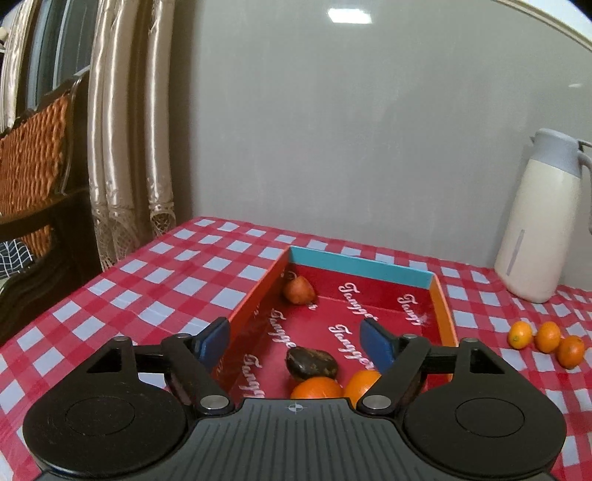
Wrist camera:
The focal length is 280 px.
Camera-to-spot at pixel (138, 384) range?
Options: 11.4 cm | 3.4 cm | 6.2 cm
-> 6.2 cm
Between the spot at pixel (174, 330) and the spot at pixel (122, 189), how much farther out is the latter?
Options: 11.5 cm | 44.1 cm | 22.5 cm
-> 22.5 cm
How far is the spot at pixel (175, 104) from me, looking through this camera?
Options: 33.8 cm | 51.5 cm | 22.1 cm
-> 51.5 cm
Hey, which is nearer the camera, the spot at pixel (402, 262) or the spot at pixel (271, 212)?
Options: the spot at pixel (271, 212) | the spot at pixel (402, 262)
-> the spot at pixel (402, 262)
